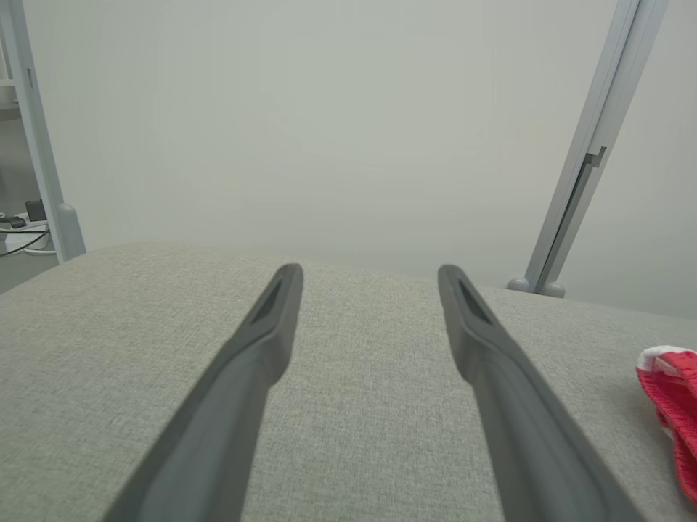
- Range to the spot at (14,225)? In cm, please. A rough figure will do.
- Estimated at 119 centimetres.
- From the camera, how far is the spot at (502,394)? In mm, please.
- It's 65 millimetres away.
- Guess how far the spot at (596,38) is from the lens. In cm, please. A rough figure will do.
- Close to 47 centimetres.
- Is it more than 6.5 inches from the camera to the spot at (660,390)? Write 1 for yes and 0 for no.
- 1
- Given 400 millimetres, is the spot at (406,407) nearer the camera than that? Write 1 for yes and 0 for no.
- 1
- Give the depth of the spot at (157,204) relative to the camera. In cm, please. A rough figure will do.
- Roughly 77 centimetres.
